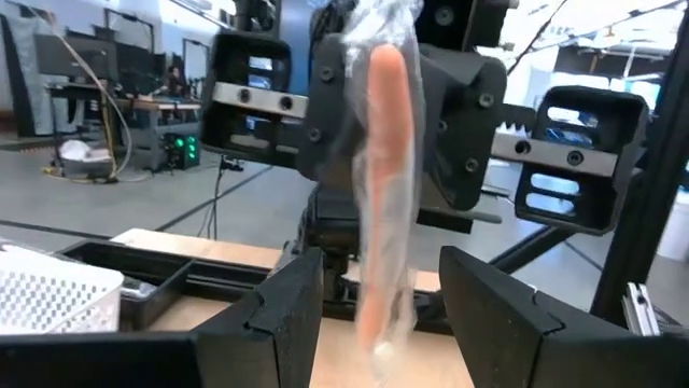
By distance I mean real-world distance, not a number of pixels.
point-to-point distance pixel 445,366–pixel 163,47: 5002 millimetres
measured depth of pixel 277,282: 79 millimetres
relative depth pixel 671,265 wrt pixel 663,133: 2912 millimetres
